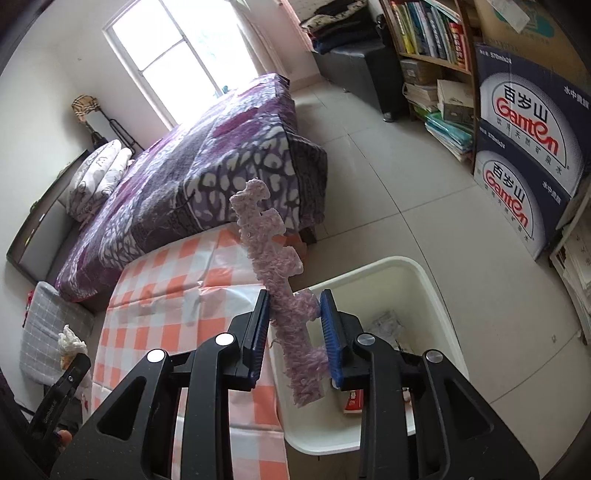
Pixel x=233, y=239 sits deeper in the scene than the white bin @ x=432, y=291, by 23.3 cm.
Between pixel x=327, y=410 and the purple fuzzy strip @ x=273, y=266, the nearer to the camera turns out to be the purple fuzzy strip @ x=273, y=266.
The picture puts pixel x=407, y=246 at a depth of 57.0 cm.
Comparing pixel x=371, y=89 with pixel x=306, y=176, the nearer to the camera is pixel x=306, y=176.
